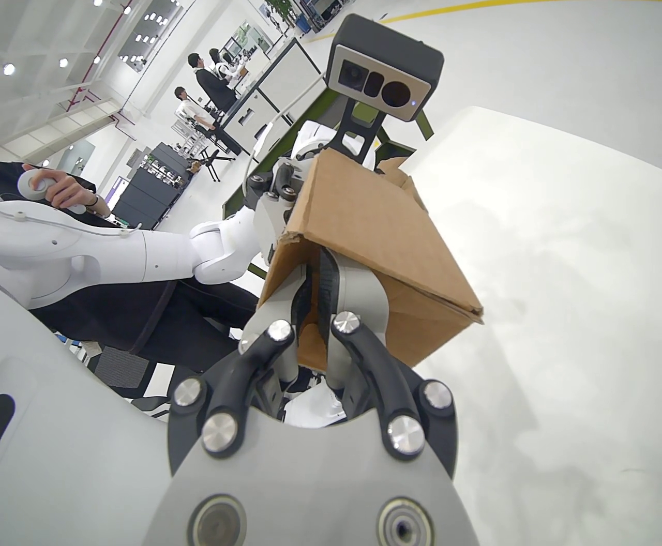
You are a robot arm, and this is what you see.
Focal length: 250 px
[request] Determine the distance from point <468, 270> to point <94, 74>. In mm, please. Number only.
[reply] 6650
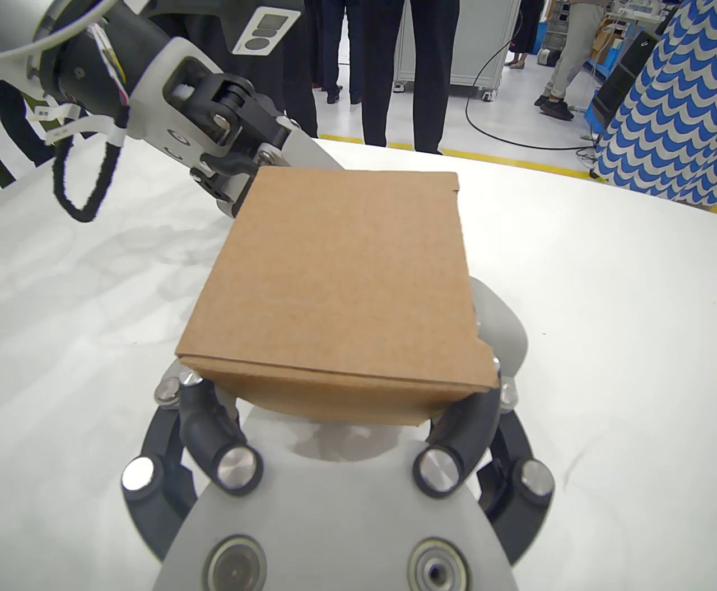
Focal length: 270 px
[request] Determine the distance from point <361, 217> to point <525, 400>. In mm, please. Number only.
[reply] 145
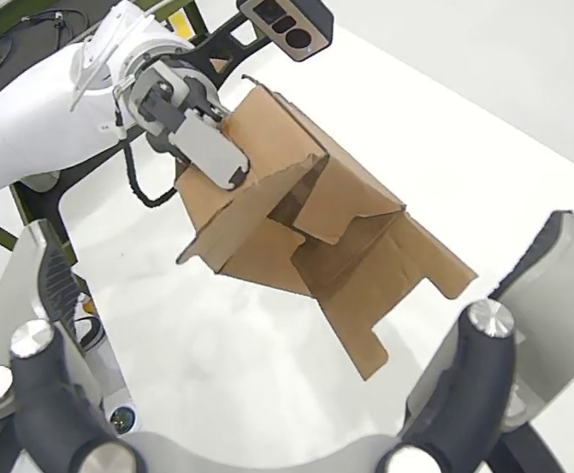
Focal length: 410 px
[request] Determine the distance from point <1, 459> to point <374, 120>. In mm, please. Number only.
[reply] 585
